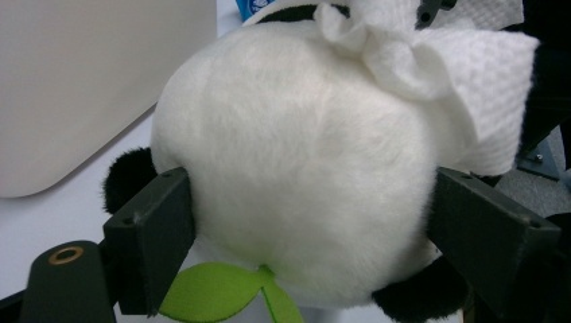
camera to point (516, 176) distance pls Answer: About 50.6 inches.
I want to know how far point (375, 139) is from point (275, 31). Answer: About 1.8 inches.
What's the as-the-crow-flies distance from point (372, 74) to point (516, 176)? Answer: About 61.8 inches.
Could you estimate how far point (372, 74) is from the camera? Answer: About 3.1 inches.
What depth does the camera see point (275, 31) at? Answer: About 3.5 inches.
What's the z-distance of point (387, 150) from the camera? Answer: About 3.0 inches.
